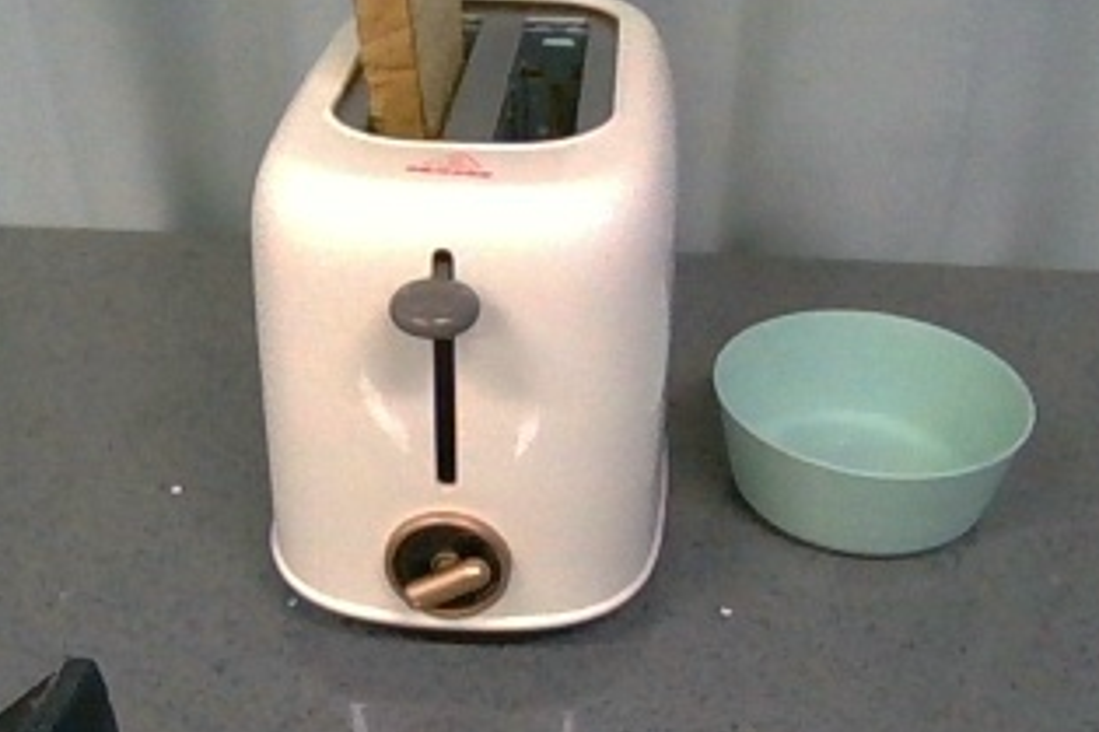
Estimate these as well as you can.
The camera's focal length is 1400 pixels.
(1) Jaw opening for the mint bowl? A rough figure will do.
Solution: 113 millimetres
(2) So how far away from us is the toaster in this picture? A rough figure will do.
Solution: 376 millimetres
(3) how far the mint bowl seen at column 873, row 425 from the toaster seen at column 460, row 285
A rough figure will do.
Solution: 266 millimetres
